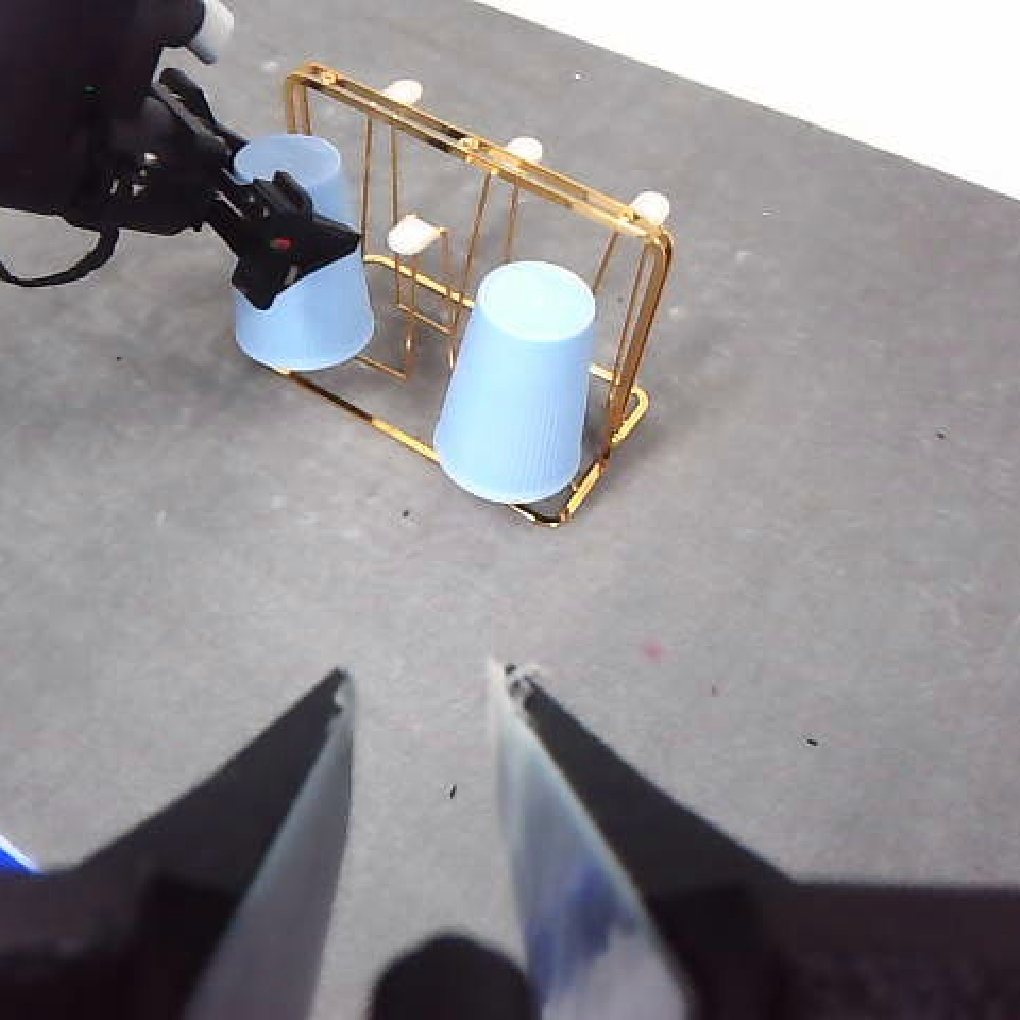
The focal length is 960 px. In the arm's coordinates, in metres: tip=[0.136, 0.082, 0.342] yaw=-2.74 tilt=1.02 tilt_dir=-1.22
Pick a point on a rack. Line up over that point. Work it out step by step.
Rack: at (593, 213)
Going straight down, the gripper lands: below the image
Gap right in the image ≈ 0.084 m
Gap up in the image ≈ 0.322 m
Image right, in the arm's axes = (cos(yaw), sin(yaw)) = (cos(-2.74), sin(-2.74)) = (-0.920, -0.391)
Image up, in the arm's axes = (-sin(yaw), cos(yaw)) = (0.391, -0.920)
Move = gap right × image right + gap up × image up = 0.084 × (-0.920, -0.391) + 0.322 × (0.391, -0.920) = (0.049, -0.329) m
Goal = tip + move = (0.136, 0.082) + (0.049, -0.329) = (0.185, -0.247) m
Length of the move = √(0.049² + (-0.329)²) = 0.333 m
Already lined up (within 0.02 m)? 0.333 ≥ 0.02, so no
